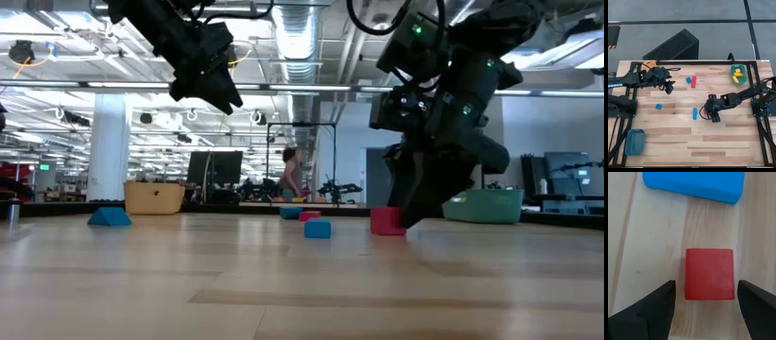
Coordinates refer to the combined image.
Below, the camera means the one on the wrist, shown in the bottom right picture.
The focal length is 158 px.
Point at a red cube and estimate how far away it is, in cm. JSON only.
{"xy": [710, 274], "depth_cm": 9.4}
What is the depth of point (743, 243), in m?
0.128
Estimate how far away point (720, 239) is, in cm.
12.7
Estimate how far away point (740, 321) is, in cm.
11.9
